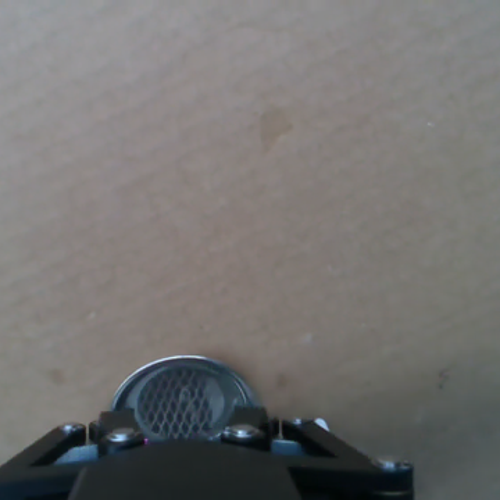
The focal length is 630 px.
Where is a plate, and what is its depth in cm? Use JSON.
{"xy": [182, 393], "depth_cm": 24.3}
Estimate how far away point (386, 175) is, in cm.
23.2
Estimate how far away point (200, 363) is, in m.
0.249
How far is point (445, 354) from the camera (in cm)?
26.8
